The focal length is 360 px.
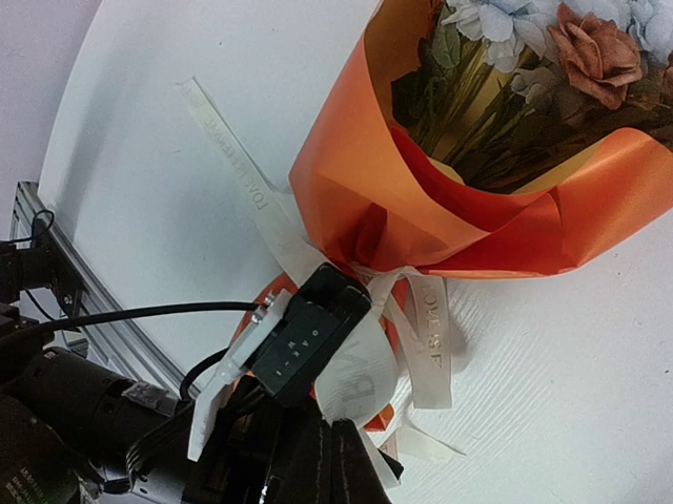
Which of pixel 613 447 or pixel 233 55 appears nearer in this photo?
pixel 613 447

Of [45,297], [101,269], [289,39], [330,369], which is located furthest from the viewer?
[45,297]

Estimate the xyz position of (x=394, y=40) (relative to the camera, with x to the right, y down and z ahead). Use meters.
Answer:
(0.039, -0.124, 0.185)

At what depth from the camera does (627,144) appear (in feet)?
0.383

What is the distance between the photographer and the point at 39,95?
1.416ft

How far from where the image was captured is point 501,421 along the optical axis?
9.21 inches

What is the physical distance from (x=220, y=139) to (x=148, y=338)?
0.806ft

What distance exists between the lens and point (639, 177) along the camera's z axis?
4.69 inches

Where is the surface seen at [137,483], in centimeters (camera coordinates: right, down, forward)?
(-8.5, 10.3, 12.3)

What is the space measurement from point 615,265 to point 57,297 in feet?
2.173

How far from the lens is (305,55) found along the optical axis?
0.899ft

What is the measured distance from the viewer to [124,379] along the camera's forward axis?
15.3 cm

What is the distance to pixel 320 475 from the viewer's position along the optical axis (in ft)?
0.220

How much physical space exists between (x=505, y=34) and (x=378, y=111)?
4.32 inches

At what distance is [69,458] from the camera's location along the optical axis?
0.107 metres

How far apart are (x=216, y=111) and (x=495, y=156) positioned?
25.2cm

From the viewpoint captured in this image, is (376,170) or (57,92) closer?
(376,170)
